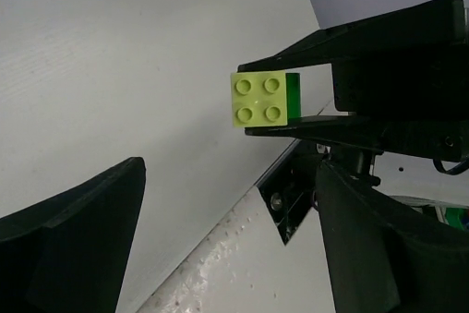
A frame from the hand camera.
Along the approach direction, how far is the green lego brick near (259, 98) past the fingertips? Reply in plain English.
The green lego brick near (259, 98) lies ahead of the gripper tips, along the gripper axis, by 5.7 cm.
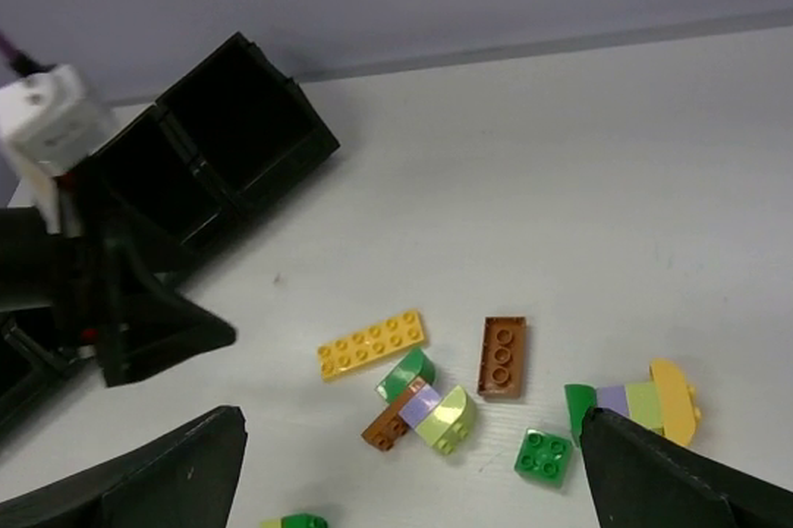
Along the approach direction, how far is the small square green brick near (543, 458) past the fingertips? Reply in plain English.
The small square green brick near (543, 458) lies ahead of the gripper tips, along the gripper axis, by 11.5 cm.
